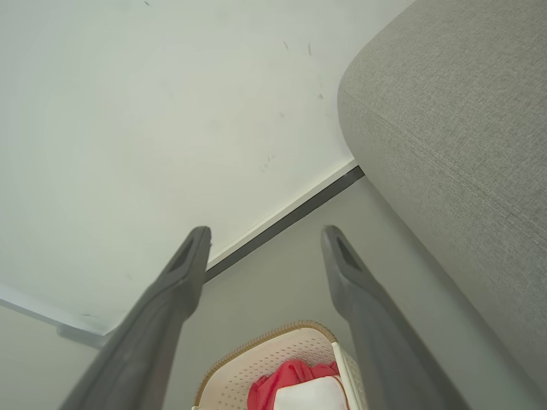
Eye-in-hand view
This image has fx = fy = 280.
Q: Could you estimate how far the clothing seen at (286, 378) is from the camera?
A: Somewhere near 45.6 cm.
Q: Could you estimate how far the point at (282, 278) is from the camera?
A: Somewhere near 72.2 cm.
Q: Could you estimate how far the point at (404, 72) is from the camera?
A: Somewhere near 31.7 cm.
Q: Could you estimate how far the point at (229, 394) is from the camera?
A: Somewhere near 50.4 cm.
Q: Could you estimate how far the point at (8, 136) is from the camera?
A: Somewhere near 58.4 cm.
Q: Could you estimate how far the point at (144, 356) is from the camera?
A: Somewhere near 6.3 cm.
